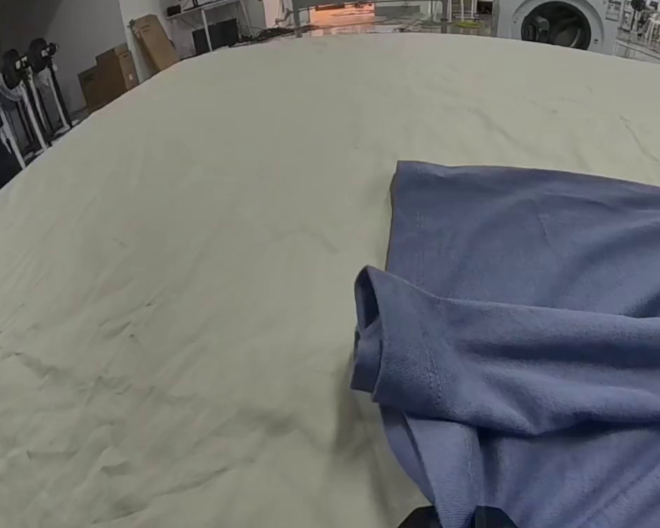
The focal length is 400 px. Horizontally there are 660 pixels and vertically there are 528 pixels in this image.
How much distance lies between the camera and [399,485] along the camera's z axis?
128 millimetres

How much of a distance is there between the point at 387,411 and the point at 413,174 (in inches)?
6.88

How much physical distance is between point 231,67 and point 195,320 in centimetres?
71.5

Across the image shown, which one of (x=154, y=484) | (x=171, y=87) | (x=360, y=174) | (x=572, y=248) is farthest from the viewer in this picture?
(x=171, y=87)

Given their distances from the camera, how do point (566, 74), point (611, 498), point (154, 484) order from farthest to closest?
1. point (566, 74)
2. point (154, 484)
3. point (611, 498)

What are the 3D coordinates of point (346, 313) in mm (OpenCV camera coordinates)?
(8, 24, 197)

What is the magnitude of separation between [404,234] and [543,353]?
0.359 ft

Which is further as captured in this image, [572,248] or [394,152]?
[394,152]

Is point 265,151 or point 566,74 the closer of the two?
point 265,151

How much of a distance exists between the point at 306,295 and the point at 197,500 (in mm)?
114

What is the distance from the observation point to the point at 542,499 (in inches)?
4.51

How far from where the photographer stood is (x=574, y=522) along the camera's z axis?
10.5 cm

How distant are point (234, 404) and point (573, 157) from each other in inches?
12.57

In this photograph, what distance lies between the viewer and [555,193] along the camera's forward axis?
230mm

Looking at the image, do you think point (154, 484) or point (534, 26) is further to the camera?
point (534, 26)

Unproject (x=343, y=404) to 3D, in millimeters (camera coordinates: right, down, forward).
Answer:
(4, 58, 159)

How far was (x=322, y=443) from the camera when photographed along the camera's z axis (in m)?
0.15

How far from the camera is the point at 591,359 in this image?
147mm

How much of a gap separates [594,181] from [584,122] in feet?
0.57

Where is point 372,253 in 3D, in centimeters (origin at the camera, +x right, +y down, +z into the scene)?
(2.4, -0.6, 22.8)

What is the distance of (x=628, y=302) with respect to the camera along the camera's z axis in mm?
164

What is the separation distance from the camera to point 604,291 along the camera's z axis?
175mm

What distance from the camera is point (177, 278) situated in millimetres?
246
